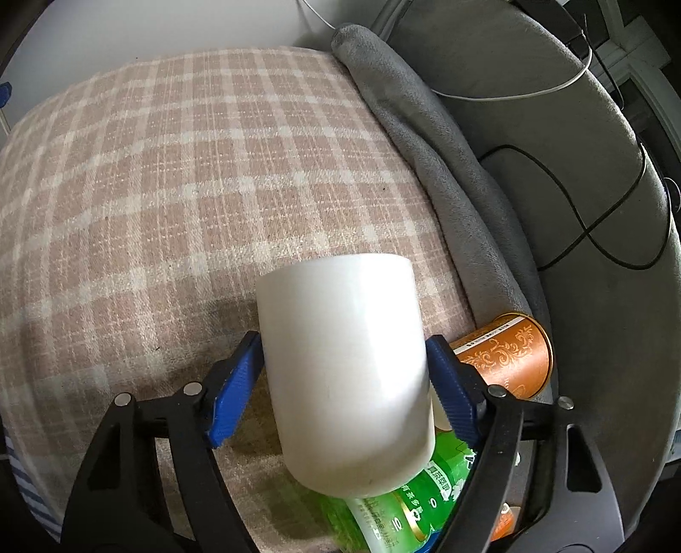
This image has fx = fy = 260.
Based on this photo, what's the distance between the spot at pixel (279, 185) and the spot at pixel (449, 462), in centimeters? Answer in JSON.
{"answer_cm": 20.2}

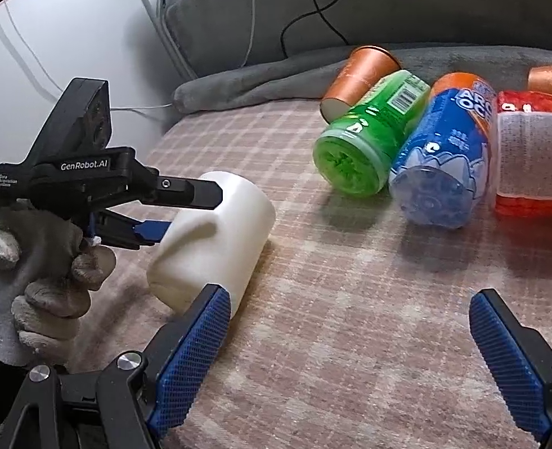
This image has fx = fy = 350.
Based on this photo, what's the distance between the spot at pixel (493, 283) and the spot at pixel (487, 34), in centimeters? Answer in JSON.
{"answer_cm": 29.0}

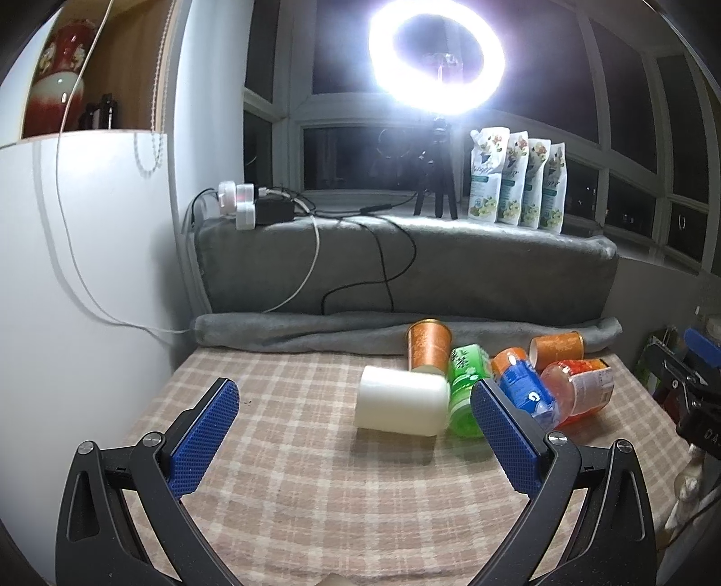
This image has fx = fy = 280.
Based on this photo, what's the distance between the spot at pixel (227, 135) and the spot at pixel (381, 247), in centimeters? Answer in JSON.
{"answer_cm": 50.3}

